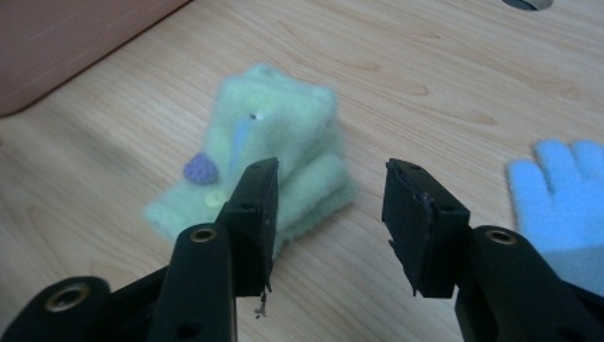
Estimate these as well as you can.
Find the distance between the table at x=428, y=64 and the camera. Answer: 9.6 in
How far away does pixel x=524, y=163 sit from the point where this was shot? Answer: 7.6 in
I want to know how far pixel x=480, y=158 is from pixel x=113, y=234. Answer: 9.1 in
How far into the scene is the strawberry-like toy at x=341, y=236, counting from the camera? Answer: No strawberry-like toy in view, so I can't say.
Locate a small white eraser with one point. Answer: I don't see any small white eraser in this image.
